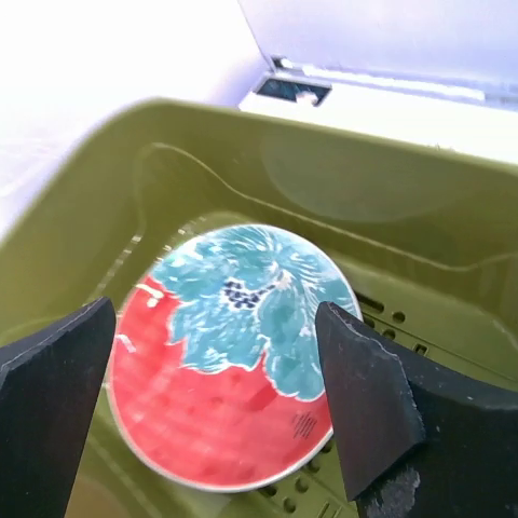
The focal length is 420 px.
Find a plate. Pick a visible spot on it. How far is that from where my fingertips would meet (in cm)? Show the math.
Where the fingertips would meet: pixel (213, 312), depth ≈ 14.9 cm
Plate: pixel (217, 398), depth ≈ 33.6 cm
Ahead = object depth - fingertip depth = 33.6 - 14.9 = 18.7 cm
Right of the fingertips ≈ -0.5 cm
Down from the fingertips ≈ 8.9 cm
Straight-line distance = sqrt(ahead^2 + right^2 + down^2) = sqrt(18.7^2 + (-0.5)^2 + 8.9^2) = 20.7 cm
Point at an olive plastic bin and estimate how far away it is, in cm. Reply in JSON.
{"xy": [452, 245], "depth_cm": 25.4}
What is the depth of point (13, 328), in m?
0.361
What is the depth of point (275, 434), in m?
0.300
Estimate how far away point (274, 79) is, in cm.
56.8
